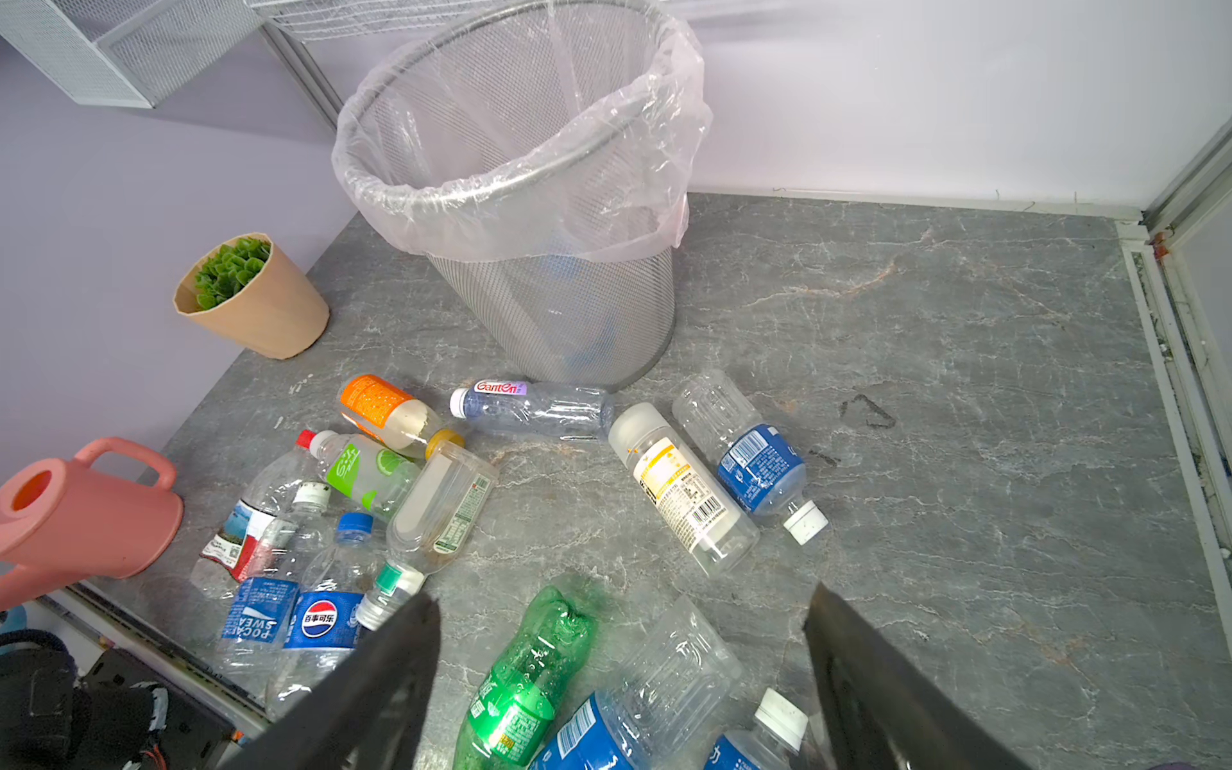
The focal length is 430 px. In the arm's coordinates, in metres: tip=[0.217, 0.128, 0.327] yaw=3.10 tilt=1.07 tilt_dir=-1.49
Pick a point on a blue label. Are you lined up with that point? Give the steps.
Blue label: pixel (759, 458)
Where the gripper would land if lowered straight down: (695, 660)
Offset right in the picture ≈ 0.069 m
Offset up in the picture ≈ 0.134 m
Picture right, in the arm's axes = (cos(yaw), sin(yaw)) = (cos(3.10), sin(3.10)) = (-0.999, 0.042)
Picture up, in the arm's axes = (-sin(yaw), cos(yaw)) = (-0.042, -0.999)
Move = offset right × picture right + offset up × picture up = 0.069 × (-0.999, 0.042) + 0.134 × (-0.042, -0.999) = (-0.075, -0.131) m
Target = tip + move = (0.217, 0.128) + (-0.075, -0.131) = (0.142, -0.003) m
Distance to move = √((-0.075)² + (-0.131)²) = 0.151 m
Lined up (within 0.02 m)? 0.151 ≥ 0.02, so no
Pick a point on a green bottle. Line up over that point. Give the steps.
Green bottle: pixel (515, 704)
Where the gripper would land if lowered straight down: (695, 660)
Offset right in the picture ≈ -0.131 m
Offset up in the picture ≈ -0.025 m
Picture right, in the arm's axes = (cos(yaw), sin(yaw)) = (cos(3.10), sin(3.10)) = (-0.999, 0.042)
Picture up, in the arm's axes = (-sin(yaw), cos(yaw)) = (-0.042, -0.999)
Move = offset right × picture right + offset up × picture up = -0.131 × (-0.999, 0.042) + (-0.025) × (-0.042, -0.999) = (0.132, 0.019) m
Target = tip + move = (0.217, 0.128) + (0.132, 0.019) = (0.349, 0.147) m
Distance to move = √(0.132² + 0.019²) = 0.133 m
Lined up before moving (within 0.02 m)? 0.133 ≥ 0.02, so no
